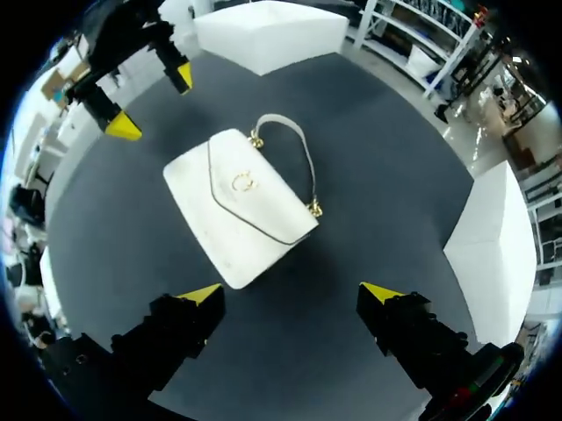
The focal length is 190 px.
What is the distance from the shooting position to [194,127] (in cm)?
30.6

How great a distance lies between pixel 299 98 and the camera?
0.334 meters

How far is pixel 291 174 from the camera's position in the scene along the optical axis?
0.290 meters

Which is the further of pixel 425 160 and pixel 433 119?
pixel 433 119

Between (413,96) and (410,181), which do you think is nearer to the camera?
(410,181)

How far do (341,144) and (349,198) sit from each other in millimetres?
106

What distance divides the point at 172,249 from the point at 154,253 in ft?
0.131

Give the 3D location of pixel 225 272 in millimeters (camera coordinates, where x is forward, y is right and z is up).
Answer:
(197, -75, -63)

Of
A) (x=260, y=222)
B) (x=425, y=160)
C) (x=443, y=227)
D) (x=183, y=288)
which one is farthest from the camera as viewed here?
(x=425, y=160)

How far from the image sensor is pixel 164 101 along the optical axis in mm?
327

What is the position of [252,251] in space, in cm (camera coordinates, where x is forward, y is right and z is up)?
(20.5, -4.3, -3.8)

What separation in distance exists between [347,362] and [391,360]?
91 mm

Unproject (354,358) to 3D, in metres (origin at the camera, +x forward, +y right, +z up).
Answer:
(0.224, 0.103, -0.228)

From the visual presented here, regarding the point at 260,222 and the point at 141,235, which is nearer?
the point at 260,222

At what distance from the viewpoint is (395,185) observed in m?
0.299

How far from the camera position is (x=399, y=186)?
29.9 cm

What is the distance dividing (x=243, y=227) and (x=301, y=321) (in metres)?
0.158

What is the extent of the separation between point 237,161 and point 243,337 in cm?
25.1

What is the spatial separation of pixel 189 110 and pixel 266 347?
48.2cm

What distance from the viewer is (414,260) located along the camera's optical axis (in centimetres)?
26.7

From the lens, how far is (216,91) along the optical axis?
1.092 ft

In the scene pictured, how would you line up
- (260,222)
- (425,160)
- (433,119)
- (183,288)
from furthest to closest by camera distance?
1. (433,119)
2. (425,160)
3. (183,288)
4. (260,222)

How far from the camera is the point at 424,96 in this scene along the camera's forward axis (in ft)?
4.448
